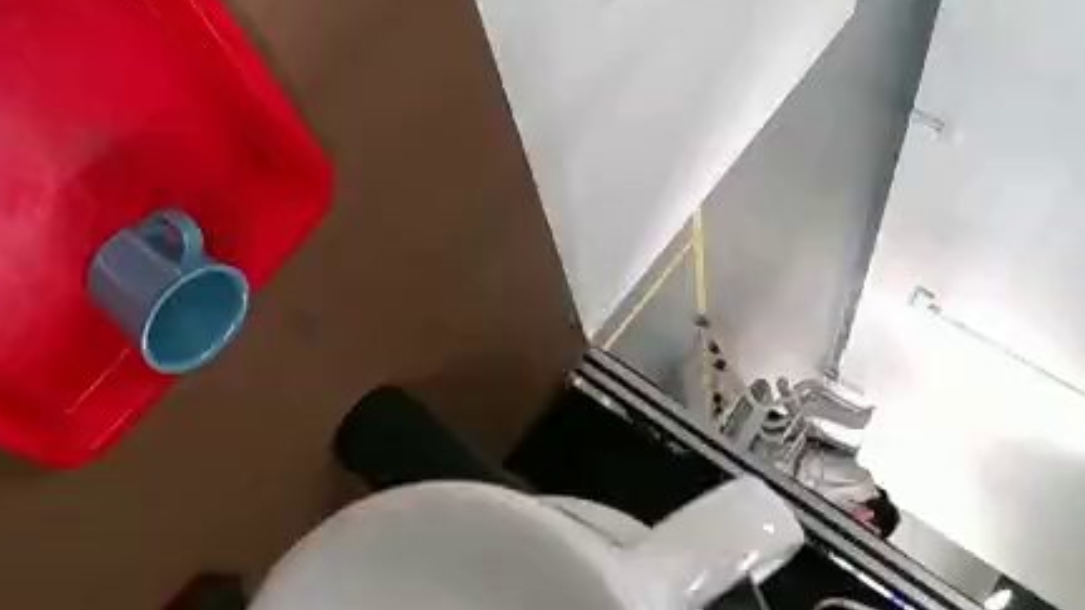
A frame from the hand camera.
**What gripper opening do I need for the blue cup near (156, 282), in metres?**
0.066

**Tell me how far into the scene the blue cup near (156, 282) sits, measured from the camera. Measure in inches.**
21.9

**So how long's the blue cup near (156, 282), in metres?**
0.093

